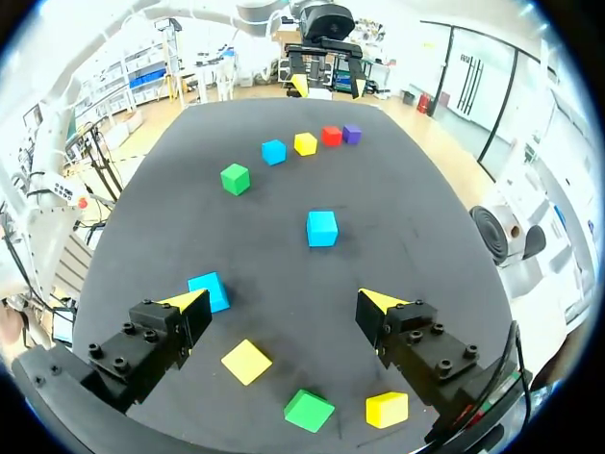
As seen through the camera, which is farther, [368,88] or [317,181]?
[368,88]

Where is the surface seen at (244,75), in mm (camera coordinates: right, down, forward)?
(-1089, -2977, 3057)

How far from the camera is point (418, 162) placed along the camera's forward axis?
40.2cm

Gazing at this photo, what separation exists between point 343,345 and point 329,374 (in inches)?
1.31

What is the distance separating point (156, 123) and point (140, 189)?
298.1cm

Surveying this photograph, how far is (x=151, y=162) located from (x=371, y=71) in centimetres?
473.4

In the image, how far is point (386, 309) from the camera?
78mm

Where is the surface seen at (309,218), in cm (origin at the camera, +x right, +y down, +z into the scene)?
(0.8, -0.9, 23.6)

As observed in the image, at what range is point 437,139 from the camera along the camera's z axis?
249.2cm

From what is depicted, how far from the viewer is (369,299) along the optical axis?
0.091 metres

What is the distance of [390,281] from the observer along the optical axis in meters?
0.221

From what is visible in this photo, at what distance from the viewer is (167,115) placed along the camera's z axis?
227.3 cm

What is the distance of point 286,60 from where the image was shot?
2696 millimetres

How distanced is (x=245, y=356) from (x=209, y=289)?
0.229ft

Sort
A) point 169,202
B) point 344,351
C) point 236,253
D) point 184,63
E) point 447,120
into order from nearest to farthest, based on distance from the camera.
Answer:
point 344,351 < point 236,253 < point 169,202 < point 184,63 < point 447,120

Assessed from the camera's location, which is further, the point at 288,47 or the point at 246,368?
the point at 288,47

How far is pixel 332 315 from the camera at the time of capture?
0.636 ft

